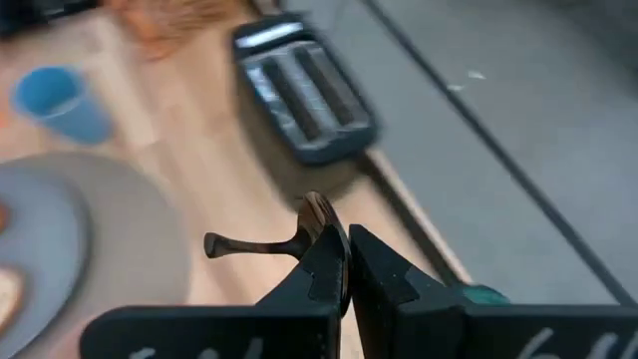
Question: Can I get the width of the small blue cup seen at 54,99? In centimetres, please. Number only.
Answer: 7.6

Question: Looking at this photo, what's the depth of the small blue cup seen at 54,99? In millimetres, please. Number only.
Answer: 435

